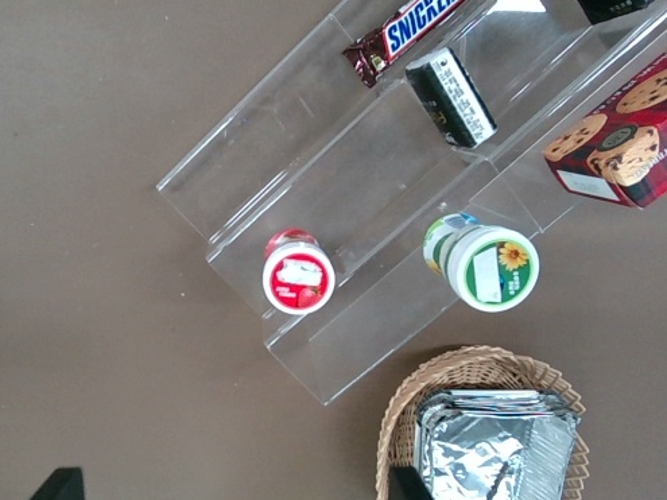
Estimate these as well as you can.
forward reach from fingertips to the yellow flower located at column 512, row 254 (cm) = 18
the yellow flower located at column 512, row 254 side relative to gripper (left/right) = right
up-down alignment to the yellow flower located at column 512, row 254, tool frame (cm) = up: 5
